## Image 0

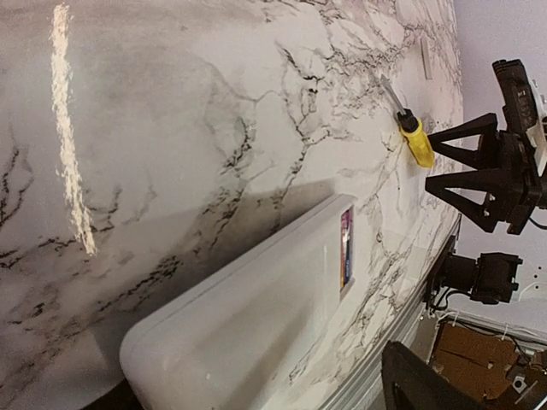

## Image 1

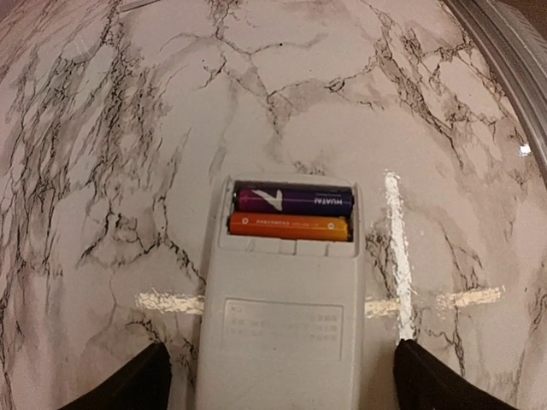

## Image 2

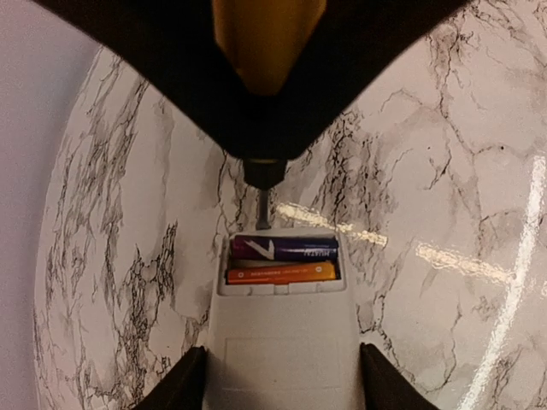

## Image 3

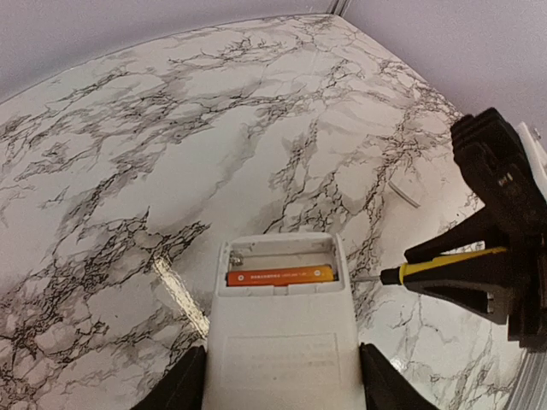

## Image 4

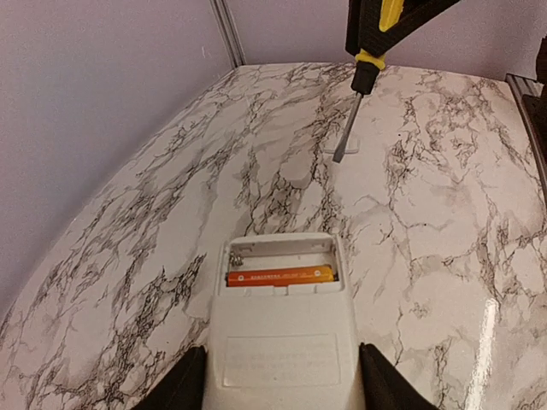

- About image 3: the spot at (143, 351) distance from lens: 7.2 inches.
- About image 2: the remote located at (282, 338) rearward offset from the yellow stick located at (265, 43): 2.2 inches.
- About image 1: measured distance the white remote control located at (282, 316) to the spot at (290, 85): 4.7 inches.
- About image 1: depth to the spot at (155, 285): 4.3 inches.
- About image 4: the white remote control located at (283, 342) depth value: 3.5 inches.
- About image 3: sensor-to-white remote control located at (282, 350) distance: 3.4 inches.
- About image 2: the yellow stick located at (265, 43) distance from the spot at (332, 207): 6.0 inches.
